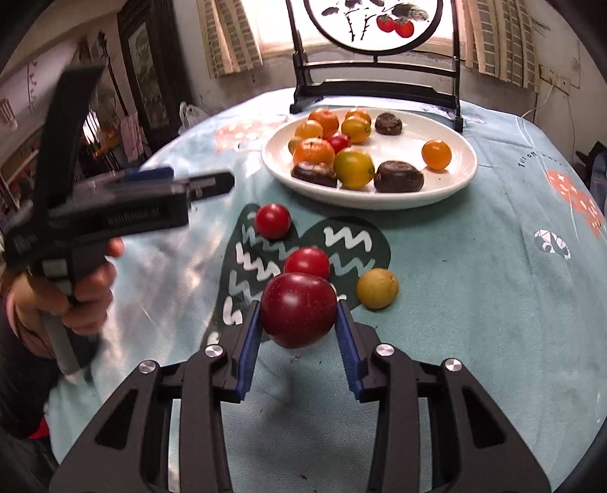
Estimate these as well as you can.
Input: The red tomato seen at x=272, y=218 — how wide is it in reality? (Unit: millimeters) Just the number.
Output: 31
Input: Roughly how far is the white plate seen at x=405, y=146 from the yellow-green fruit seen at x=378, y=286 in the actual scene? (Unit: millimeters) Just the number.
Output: 231
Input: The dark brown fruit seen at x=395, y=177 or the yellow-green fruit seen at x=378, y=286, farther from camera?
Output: dark brown fruit
